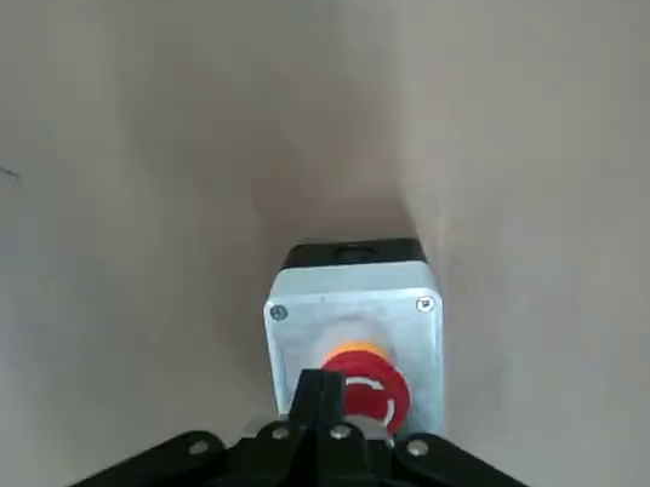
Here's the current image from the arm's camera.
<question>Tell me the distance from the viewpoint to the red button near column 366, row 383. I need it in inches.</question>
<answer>6.5 inches.</answer>
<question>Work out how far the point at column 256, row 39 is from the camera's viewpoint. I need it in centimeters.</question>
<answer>Approximately 21.8 centimeters.</answer>
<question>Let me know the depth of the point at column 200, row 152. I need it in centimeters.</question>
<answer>The camera is 23.7 centimeters from the point at column 200, row 152.</answer>
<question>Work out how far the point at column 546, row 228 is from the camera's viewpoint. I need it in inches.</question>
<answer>About 9.2 inches.</answer>
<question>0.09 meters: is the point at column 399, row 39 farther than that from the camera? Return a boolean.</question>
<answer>True</answer>
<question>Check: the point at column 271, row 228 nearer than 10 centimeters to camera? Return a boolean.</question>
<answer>False</answer>
